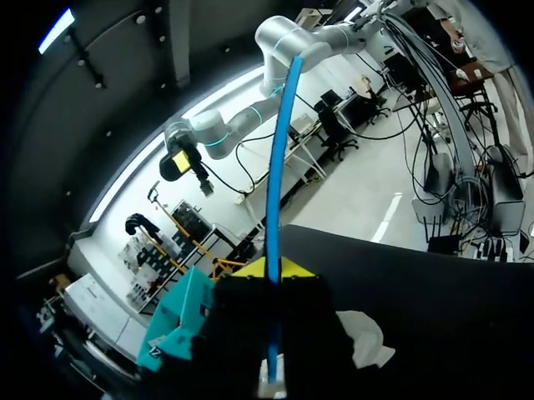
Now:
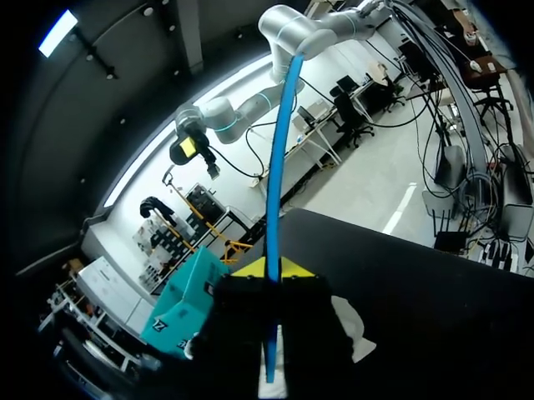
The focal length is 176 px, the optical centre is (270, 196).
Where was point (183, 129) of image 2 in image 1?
[176, 142]
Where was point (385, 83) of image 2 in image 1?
[369, 96]
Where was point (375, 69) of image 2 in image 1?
[358, 82]
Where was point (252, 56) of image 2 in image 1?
[239, 70]
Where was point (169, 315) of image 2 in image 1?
[166, 341]
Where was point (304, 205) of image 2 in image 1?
[291, 220]
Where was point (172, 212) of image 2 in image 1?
[157, 230]
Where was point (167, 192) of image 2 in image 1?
[152, 208]
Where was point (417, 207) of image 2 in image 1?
[406, 216]
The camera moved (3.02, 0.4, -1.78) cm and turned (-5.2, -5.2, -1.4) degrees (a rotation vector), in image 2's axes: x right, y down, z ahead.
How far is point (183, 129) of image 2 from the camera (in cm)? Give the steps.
Match in image 1: (176, 142)
Lens distortion: too large to triangulate
Estimated depth ≈ 41.8 cm
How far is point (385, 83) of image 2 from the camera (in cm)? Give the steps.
Match in image 1: (369, 96)
Lens distortion: too large to triangulate
Estimated depth ≈ 248.3 cm
